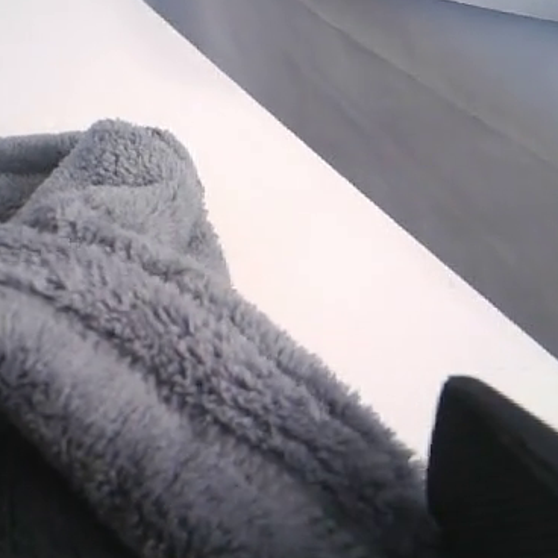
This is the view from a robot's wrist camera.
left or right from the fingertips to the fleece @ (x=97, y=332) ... left
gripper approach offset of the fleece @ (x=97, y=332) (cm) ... 2.0
